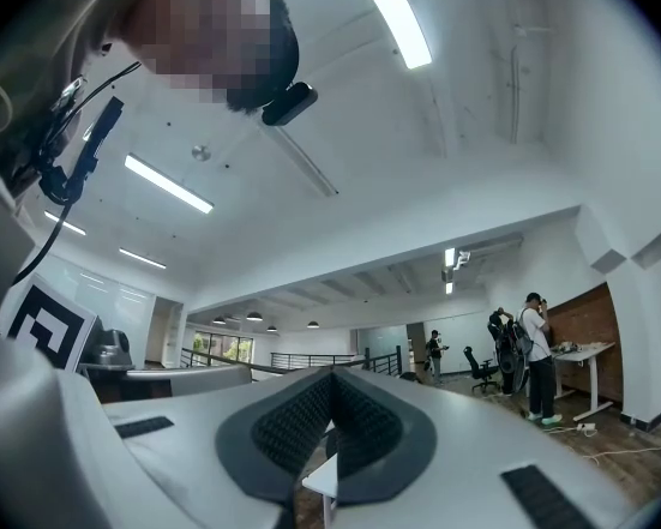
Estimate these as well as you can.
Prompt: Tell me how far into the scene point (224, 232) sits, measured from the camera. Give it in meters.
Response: It's 3.36 metres away.

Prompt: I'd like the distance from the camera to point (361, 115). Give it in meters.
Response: Roughly 1.54 metres.

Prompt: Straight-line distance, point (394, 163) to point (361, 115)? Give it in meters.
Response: approx 0.71 metres

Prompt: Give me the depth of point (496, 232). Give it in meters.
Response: I'd say 1.23 metres.

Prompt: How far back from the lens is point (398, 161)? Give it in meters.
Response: Around 1.97 metres.

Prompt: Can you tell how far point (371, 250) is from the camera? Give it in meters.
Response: That's 1.79 metres.

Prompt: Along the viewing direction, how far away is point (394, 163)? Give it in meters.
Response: It's 2.01 metres away.

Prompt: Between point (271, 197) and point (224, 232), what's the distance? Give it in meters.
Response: Around 1.48 metres, point to point.

